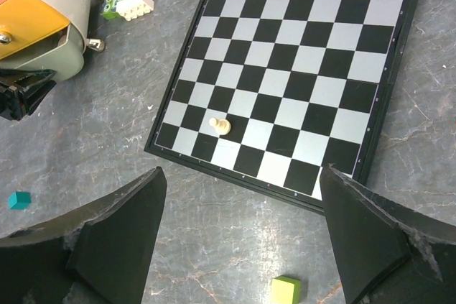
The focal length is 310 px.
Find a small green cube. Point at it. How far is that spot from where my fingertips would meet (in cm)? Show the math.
Where the fingertips would meet: pixel (242, 174), depth ~ 15.0 cm
Small green cube: pixel (286, 285), depth ~ 33.0 cm
Ahead = object depth - fingertip depth = 33.0 - 15.0 = 18.0 cm
Right of the fingertips ~ 4.5 cm
Down from the fingertips ~ 14.0 cm
Distance = sqrt(ahead**2 + right**2 + down**2) = sqrt(18.0**2 + 4.5**2 + 14.0**2) = 23.2 cm
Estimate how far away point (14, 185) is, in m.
0.633
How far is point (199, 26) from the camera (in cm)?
48.7
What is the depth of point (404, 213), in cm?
8.8
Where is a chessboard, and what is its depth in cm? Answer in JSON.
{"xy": [286, 70], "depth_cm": 39.9}
